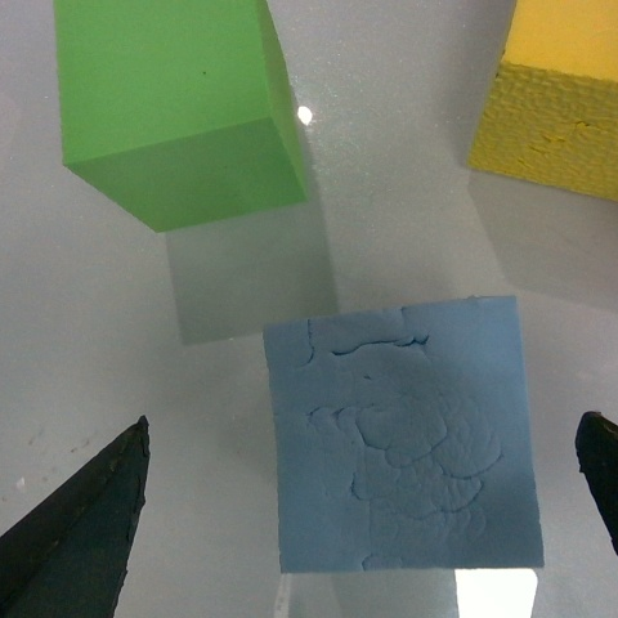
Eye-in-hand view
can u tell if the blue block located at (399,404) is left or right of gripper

right

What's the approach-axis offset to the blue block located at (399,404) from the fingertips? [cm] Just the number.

1.5

